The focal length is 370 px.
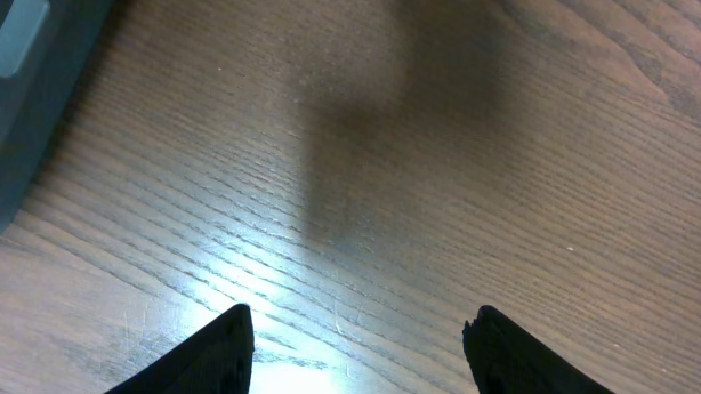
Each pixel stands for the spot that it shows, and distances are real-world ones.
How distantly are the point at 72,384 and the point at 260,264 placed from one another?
0.344 feet

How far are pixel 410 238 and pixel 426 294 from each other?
0.095 ft

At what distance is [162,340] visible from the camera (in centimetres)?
17.5

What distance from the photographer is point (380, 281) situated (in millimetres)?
178

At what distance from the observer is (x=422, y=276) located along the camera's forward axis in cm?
17.8

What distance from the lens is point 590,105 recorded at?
17.4 cm

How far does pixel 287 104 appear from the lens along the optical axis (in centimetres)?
16.7

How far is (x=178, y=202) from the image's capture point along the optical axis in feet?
0.555

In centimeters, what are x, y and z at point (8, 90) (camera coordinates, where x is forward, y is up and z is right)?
(12.3, 3.5, -11.2)

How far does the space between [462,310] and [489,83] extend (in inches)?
4.30

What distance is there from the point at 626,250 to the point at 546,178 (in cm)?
5.7

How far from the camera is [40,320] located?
17.1cm

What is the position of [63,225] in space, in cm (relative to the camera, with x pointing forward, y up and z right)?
(16.7, -1.3, -12.9)

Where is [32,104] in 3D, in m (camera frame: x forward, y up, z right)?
(0.136, 0.034, -0.116)

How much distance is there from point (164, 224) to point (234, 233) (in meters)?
0.031

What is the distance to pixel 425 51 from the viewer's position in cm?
16.8

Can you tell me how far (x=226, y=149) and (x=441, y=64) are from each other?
10.5 cm

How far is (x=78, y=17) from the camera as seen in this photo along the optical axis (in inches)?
5.36
